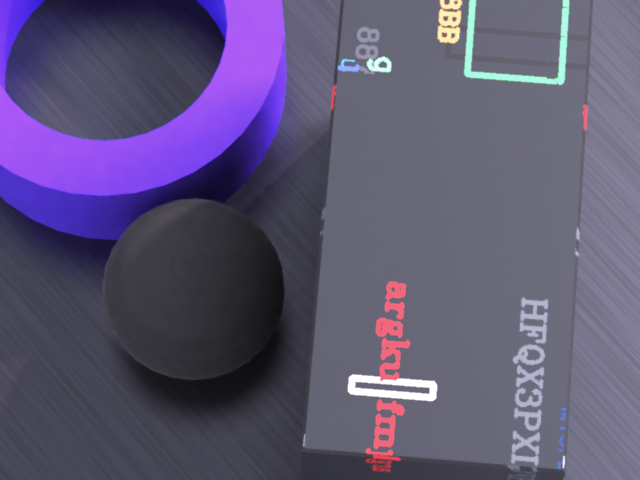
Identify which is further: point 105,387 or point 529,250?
point 105,387

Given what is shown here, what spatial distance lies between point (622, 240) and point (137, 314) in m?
0.17

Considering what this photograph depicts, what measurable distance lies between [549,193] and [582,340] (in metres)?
0.20

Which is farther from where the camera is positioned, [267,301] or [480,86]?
[267,301]

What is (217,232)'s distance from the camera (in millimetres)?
764

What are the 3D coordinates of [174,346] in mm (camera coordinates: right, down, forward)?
(-44, 32, 763)

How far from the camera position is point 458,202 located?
2.010 ft

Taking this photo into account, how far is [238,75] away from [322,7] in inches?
2.72

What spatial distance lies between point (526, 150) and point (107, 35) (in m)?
0.26

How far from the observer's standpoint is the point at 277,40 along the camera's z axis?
0.79 m

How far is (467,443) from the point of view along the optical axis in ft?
1.95

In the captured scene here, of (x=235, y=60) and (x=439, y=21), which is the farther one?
(x=235, y=60)

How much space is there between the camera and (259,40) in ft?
2.58

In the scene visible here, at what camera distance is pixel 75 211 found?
0.79 meters

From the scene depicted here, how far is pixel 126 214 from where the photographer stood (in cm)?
79.4

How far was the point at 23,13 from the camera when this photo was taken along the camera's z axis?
0.83 meters

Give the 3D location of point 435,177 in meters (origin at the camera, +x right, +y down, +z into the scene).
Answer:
(0.028, -0.015, 0.615)
